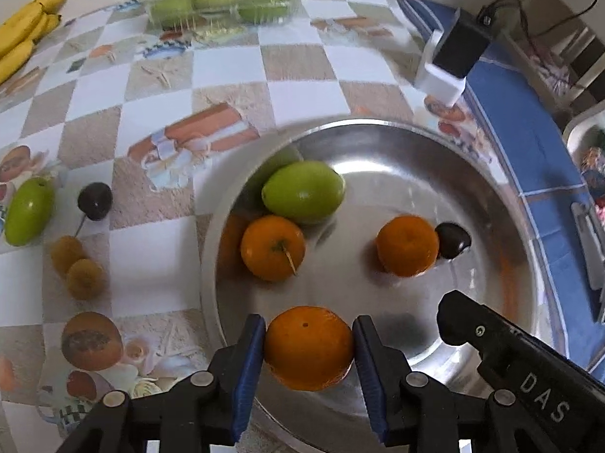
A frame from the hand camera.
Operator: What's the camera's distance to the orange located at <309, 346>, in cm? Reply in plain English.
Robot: The orange located at <309, 346> sits 10.4 centimeters from the camera.
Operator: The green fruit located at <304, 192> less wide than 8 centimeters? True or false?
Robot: true
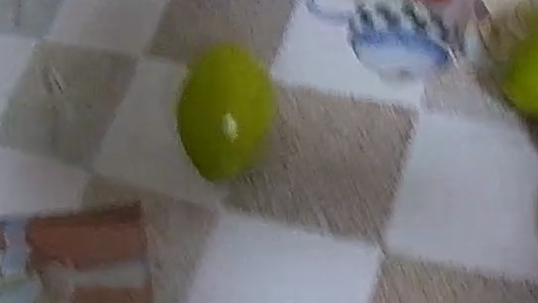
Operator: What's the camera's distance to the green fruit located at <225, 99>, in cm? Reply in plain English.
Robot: The green fruit located at <225, 99> sits 22.5 centimeters from the camera.
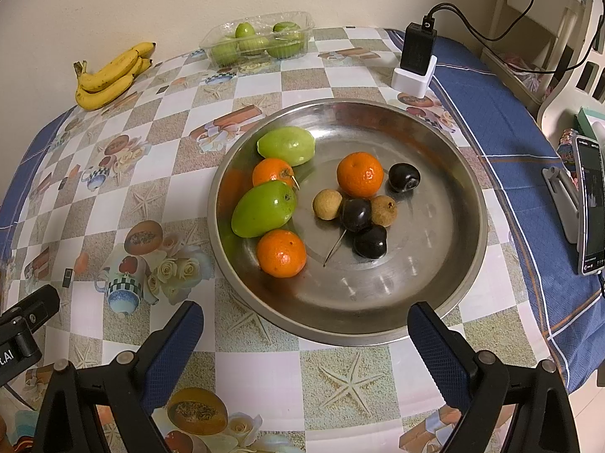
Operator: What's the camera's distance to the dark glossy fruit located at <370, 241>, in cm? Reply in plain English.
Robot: The dark glossy fruit located at <370, 241> sits 18.6 centimeters from the camera.
